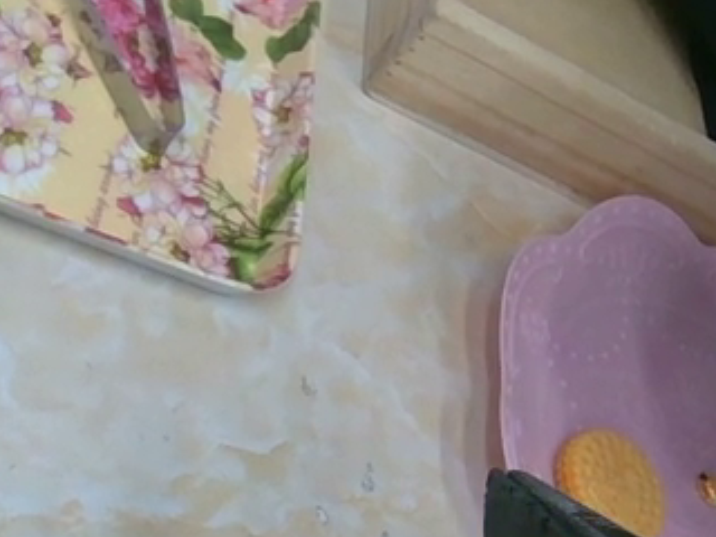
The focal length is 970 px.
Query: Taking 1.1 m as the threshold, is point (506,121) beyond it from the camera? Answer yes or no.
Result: No
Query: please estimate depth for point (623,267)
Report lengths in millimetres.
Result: 456 mm
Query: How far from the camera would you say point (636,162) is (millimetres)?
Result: 469 mm
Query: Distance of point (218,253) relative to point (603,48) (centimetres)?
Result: 30.8 cm
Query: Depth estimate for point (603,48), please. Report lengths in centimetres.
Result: 56.8 cm
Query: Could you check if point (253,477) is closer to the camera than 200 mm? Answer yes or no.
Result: No
